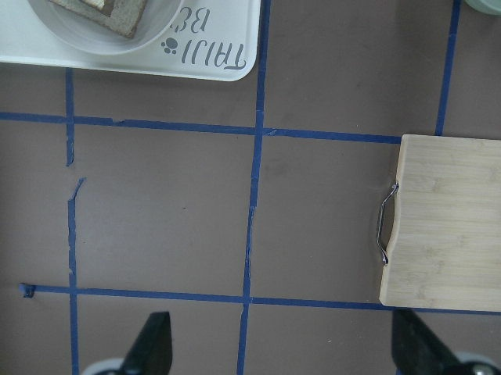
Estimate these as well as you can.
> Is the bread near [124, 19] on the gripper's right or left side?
That's left.
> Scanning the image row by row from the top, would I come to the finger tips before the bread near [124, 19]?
No.
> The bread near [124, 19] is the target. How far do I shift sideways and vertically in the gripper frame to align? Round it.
Shift 16 cm left and 22 cm up.
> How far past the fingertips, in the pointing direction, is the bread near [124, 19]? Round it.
29 cm ahead.
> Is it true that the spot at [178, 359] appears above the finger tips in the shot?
No.
